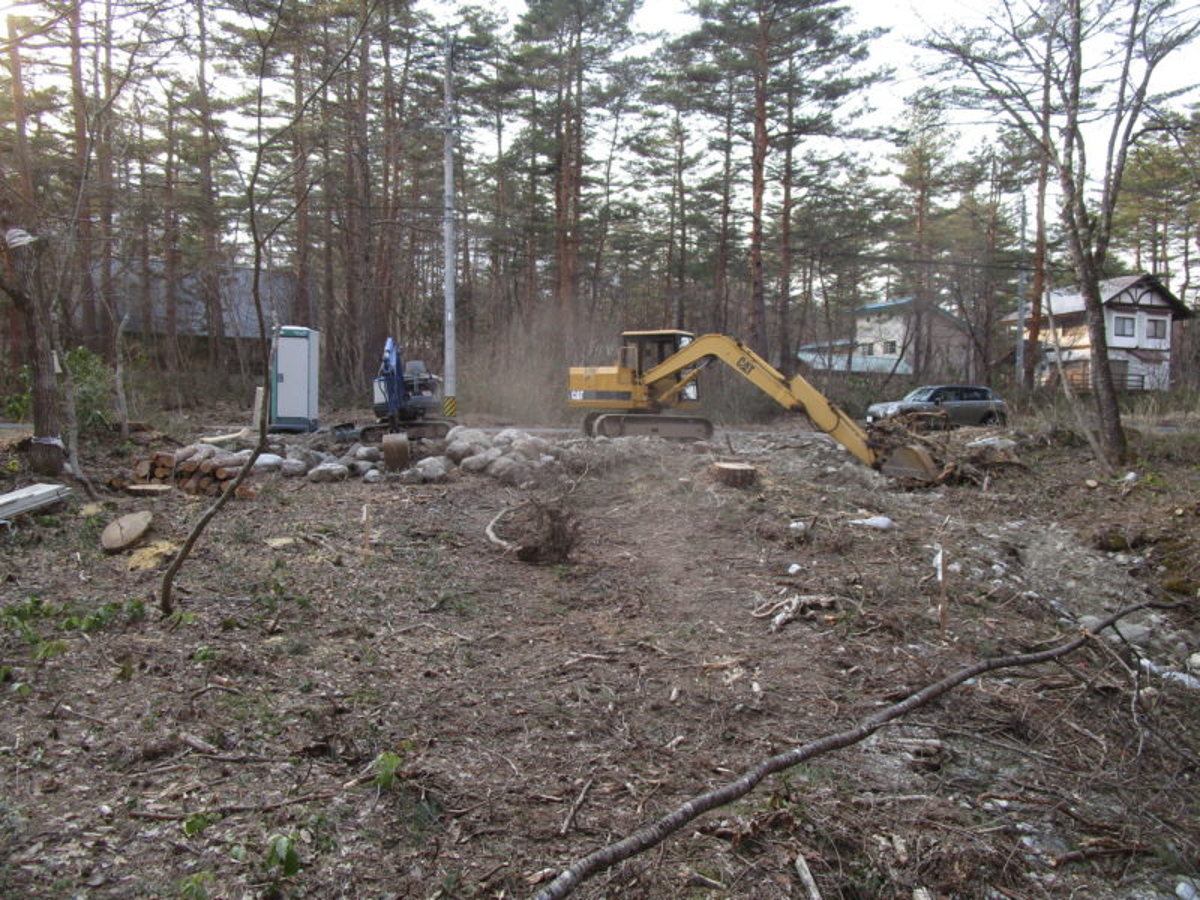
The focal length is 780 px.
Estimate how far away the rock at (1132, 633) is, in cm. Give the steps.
Endpoints: (1107, 631), (1152, 636)
True size ~ 36.3 cm
Size in pixels = sqrt((1152 - 1107)**2 + (636 - 631)**2) = 45 px
Depth = focal length * true size / size in pixels = 780 * 36.3 / 45 = 629.2 cm
